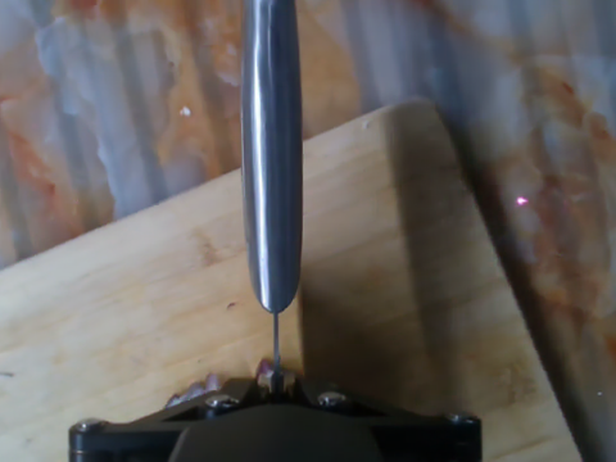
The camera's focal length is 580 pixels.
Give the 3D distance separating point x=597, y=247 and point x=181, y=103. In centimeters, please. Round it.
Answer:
23 cm
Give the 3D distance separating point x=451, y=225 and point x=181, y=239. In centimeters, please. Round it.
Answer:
13 cm
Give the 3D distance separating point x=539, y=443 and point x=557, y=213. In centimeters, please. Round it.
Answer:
11 cm
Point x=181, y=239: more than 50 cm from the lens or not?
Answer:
No
